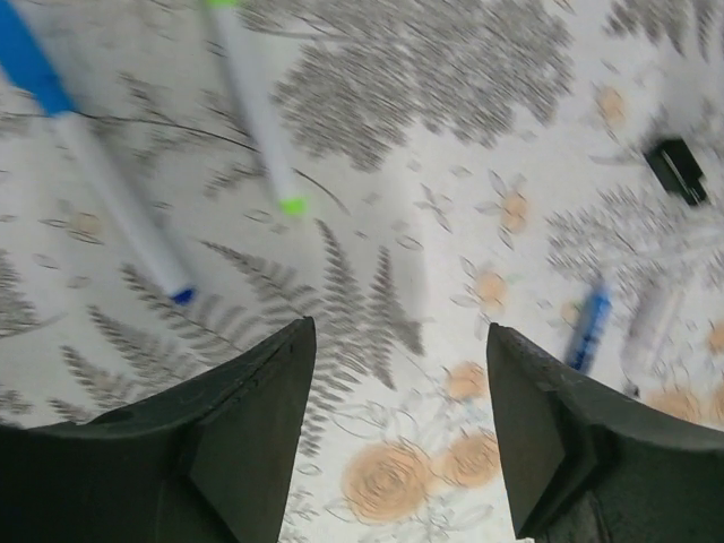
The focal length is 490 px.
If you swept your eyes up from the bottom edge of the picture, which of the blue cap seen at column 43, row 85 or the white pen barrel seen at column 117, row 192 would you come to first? The white pen barrel.
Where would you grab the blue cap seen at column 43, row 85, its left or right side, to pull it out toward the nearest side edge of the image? Left.
